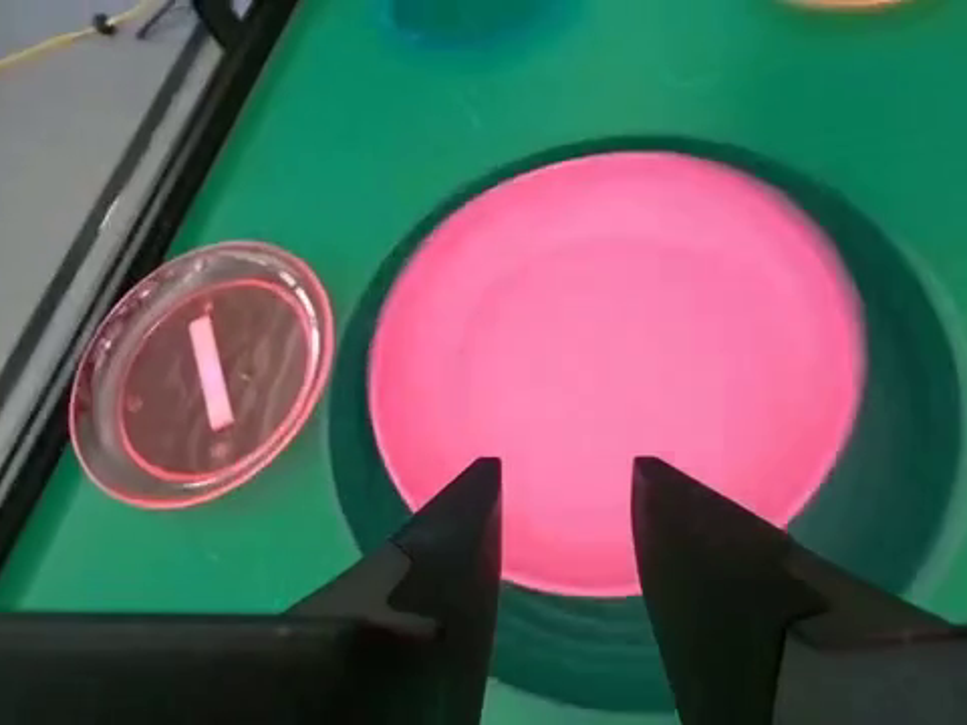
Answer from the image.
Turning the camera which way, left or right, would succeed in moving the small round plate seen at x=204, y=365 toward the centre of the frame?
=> Left.
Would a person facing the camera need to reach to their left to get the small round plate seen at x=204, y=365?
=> No.
